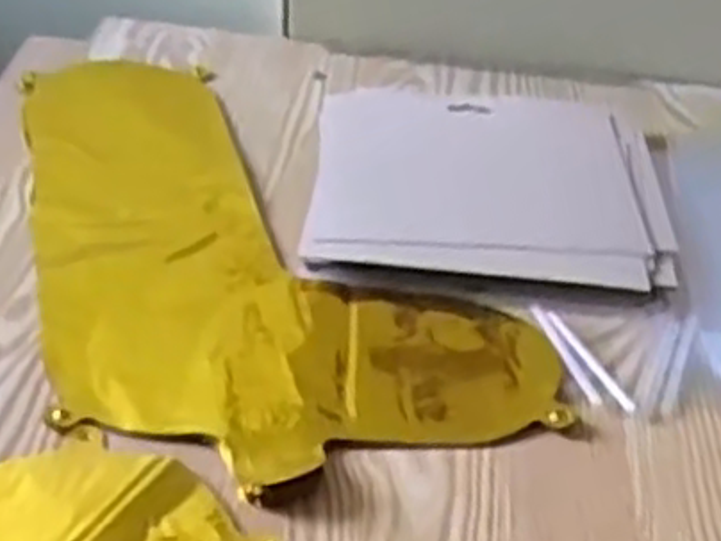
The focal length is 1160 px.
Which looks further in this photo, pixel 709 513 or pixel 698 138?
pixel 698 138

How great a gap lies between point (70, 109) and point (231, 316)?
0.244m

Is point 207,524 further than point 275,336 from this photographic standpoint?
No

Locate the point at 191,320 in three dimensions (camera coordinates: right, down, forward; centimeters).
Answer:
(-8.7, 2.6, 61.1)

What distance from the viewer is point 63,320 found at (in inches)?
23.99

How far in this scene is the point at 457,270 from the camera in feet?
2.180

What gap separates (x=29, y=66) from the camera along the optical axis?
0.837m

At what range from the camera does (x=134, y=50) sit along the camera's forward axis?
2.872ft

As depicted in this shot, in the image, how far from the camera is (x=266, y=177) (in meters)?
0.746

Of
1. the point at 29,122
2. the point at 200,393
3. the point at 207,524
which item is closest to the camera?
the point at 207,524

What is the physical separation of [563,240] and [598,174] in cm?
7.5

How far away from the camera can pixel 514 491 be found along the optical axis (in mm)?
529

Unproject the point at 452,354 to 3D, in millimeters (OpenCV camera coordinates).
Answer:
(48, 43, 601)

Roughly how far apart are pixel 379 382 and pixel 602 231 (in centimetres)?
19.0

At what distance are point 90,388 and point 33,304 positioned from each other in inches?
3.00

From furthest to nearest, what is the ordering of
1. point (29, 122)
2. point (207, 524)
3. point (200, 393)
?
point (29, 122), point (200, 393), point (207, 524)

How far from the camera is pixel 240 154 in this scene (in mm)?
760

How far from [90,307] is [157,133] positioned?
0.181m

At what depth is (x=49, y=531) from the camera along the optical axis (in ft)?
1.637

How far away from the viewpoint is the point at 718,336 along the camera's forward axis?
619mm

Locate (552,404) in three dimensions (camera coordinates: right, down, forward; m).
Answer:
(0.095, 0.066, 0.572)

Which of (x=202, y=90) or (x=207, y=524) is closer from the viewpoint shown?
(x=207, y=524)

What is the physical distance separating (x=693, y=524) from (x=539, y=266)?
193 millimetres
